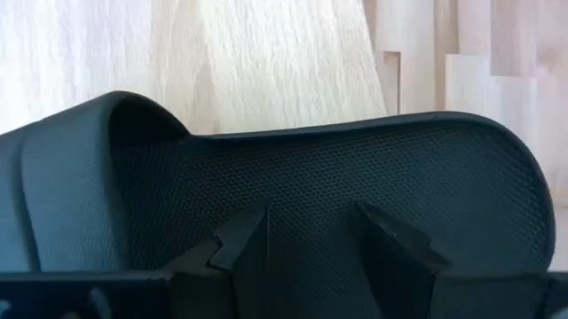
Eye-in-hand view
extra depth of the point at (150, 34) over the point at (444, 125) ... 15 cm
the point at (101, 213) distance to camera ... 8 cm
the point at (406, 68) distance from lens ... 28 cm
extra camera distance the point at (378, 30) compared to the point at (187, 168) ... 18 cm
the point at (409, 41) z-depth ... 29 cm
